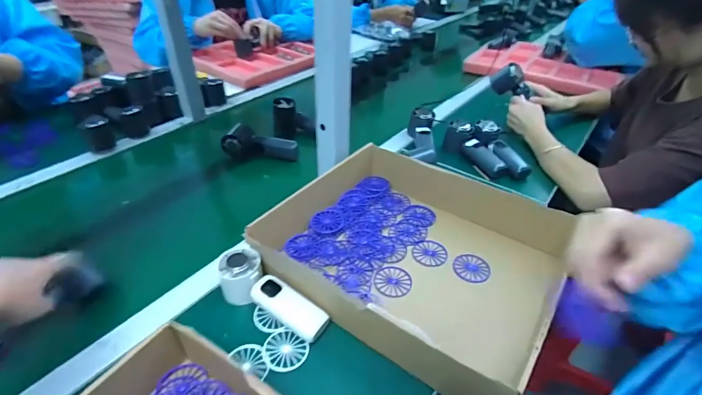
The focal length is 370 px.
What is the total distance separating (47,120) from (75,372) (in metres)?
0.803

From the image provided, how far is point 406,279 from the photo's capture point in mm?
511

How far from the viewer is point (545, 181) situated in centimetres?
70.8

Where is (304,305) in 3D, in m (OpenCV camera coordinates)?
(-0.057, 0.130, 0.449)

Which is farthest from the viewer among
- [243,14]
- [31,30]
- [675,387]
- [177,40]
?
[243,14]

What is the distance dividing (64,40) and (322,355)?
100.4cm

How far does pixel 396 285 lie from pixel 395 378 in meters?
0.122

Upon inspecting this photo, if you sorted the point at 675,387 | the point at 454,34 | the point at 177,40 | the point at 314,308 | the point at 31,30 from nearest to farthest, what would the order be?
the point at 314,308
the point at 675,387
the point at 177,40
the point at 31,30
the point at 454,34

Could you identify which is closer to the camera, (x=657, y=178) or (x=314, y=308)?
(x=314, y=308)

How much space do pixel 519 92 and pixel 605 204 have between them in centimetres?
32.5

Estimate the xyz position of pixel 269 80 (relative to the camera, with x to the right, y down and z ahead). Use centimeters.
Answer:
(-23.5, -33.6, 107.0)

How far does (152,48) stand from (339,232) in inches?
41.38

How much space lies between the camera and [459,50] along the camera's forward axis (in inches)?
67.34

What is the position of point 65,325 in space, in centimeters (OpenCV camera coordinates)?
(-35.9, 16.1, 46.8)

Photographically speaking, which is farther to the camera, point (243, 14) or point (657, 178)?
point (243, 14)

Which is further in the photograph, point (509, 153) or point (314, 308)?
point (509, 153)

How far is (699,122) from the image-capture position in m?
0.565

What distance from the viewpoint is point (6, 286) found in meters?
0.319

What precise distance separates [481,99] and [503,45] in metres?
0.475

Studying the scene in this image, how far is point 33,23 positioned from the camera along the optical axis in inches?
33.83

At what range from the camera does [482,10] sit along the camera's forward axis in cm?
179.7

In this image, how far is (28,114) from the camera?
901 mm

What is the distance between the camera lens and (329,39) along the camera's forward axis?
0.515 meters
